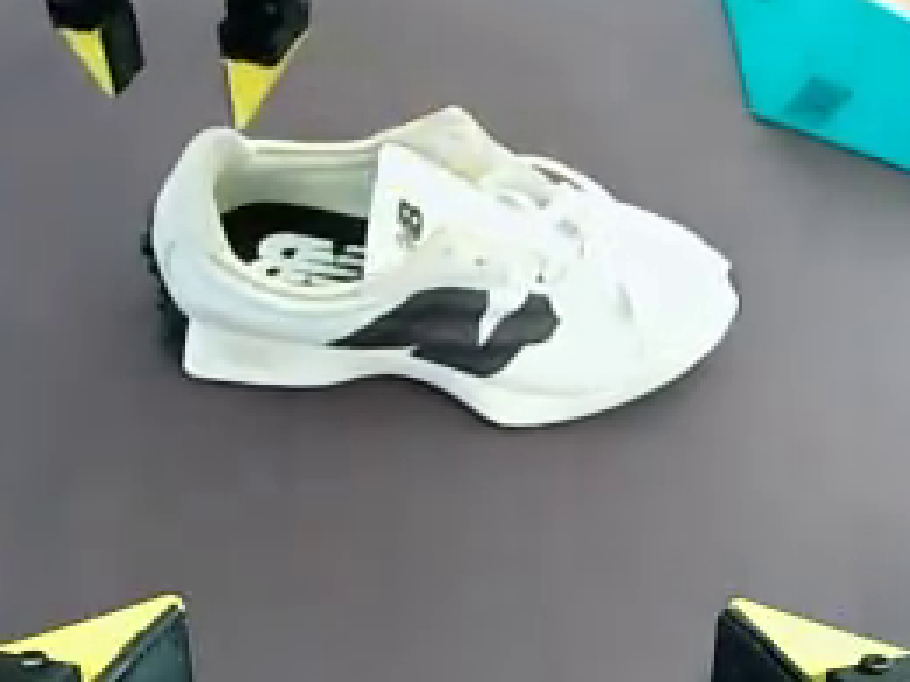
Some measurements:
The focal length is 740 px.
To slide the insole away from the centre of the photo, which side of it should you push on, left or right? right
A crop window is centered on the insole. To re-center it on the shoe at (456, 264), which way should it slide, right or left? right
